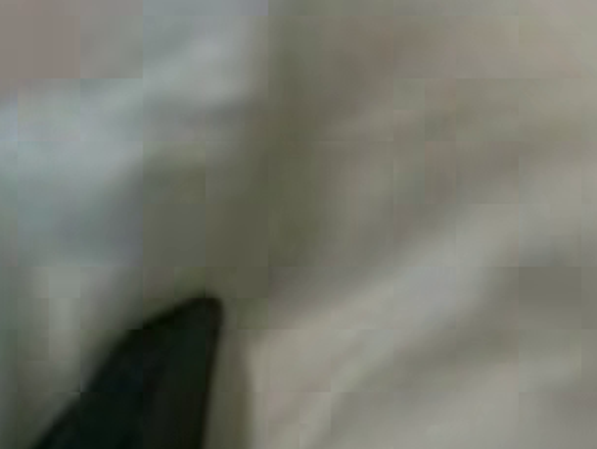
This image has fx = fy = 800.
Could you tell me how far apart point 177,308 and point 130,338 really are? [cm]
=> About 0.9cm
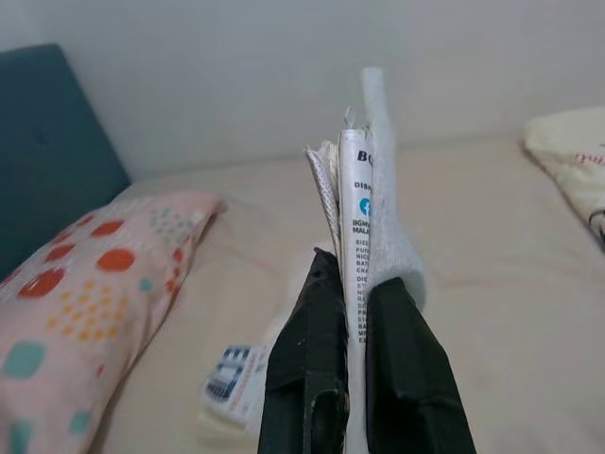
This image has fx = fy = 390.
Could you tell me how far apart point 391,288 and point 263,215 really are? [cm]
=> About 84.8cm
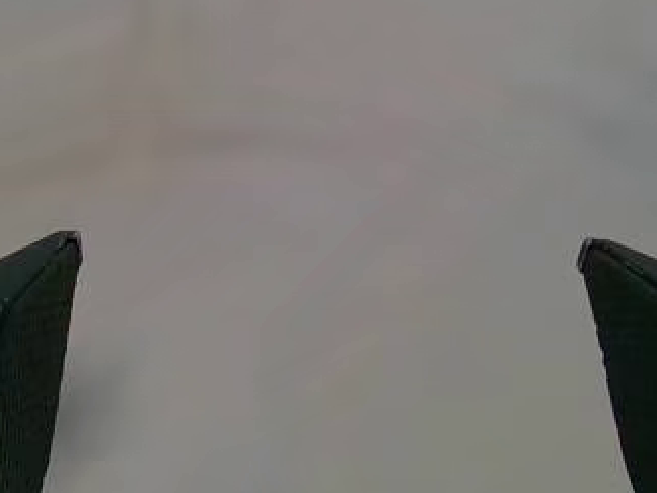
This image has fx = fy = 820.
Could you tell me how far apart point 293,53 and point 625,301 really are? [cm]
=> About 33.6cm
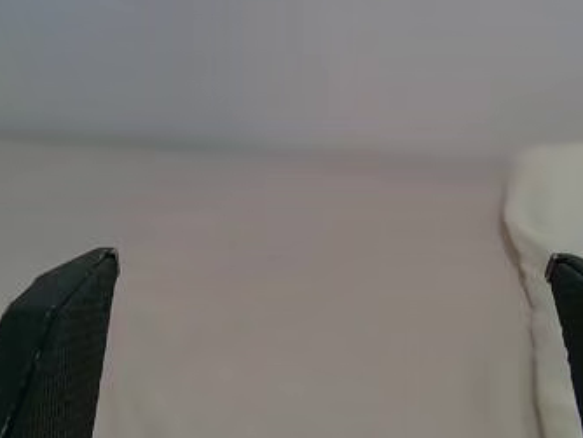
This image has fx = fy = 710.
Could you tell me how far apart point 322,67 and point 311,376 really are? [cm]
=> About 39.1cm
